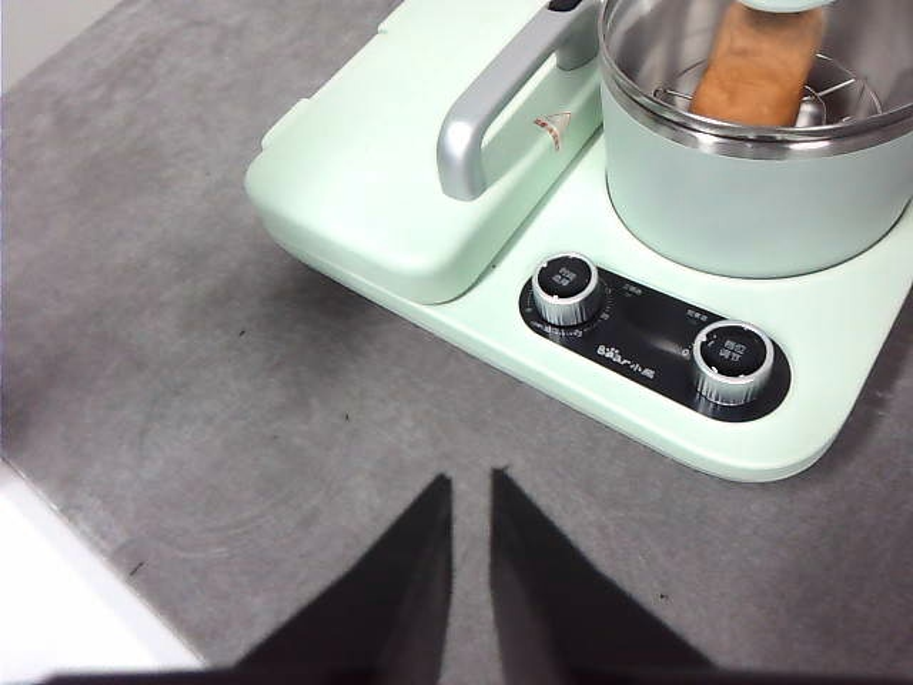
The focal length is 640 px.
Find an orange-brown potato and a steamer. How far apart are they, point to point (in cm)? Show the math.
Orange-brown potato: pixel (755, 64), depth ≈ 28.4 cm
Steamer: pixel (741, 200), depth ≈ 27.6 cm
Gap across the image ≈ 6.2 cm
Depth gap = 28.4 - 27.6 = 0.8 cm
Total distance = √(gap across the image² + depth gap²) = √(6.2² + 0.8²) = 6.3 cm
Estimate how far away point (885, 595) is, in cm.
28.2
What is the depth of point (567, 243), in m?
0.351
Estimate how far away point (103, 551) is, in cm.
37.9
